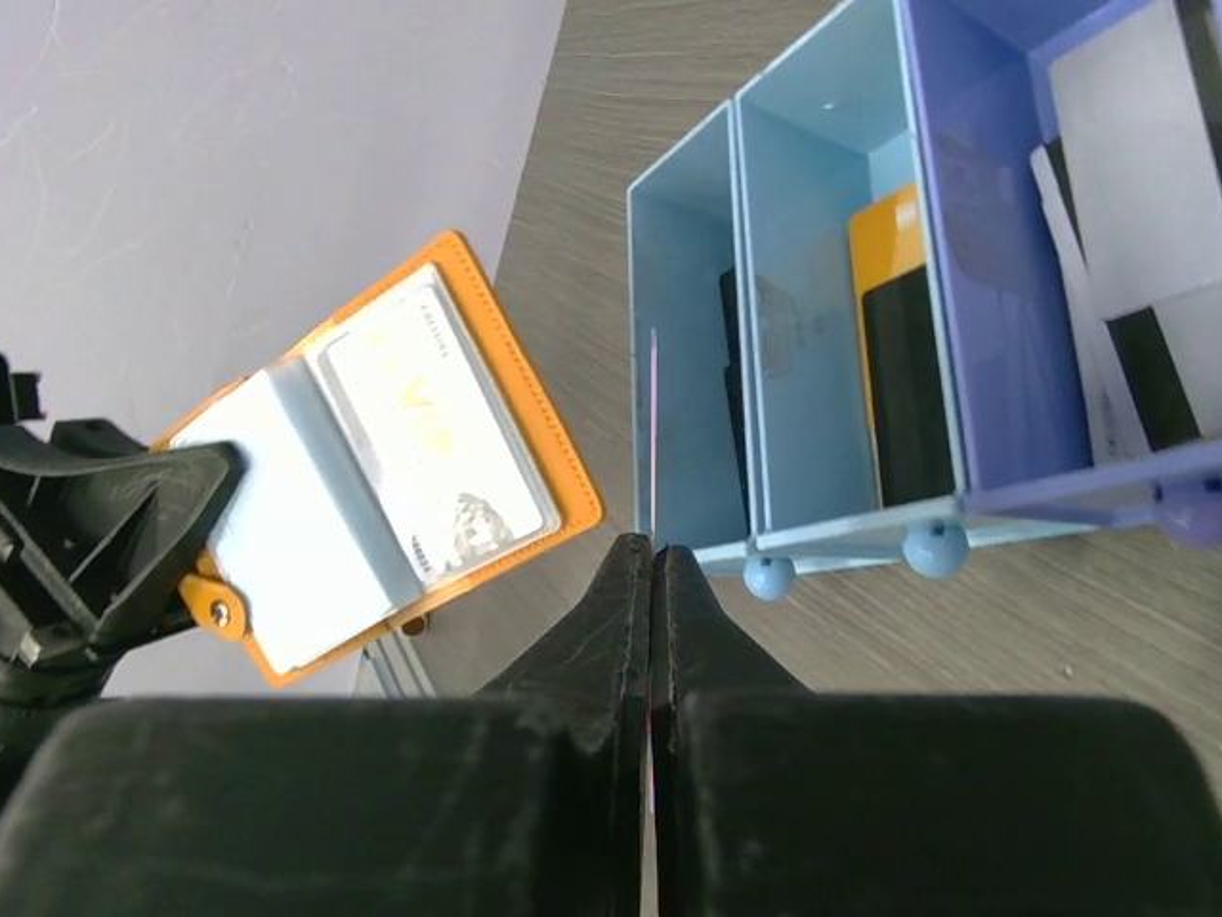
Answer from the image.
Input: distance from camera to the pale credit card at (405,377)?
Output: 267 mm.
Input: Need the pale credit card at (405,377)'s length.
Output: 92 mm.
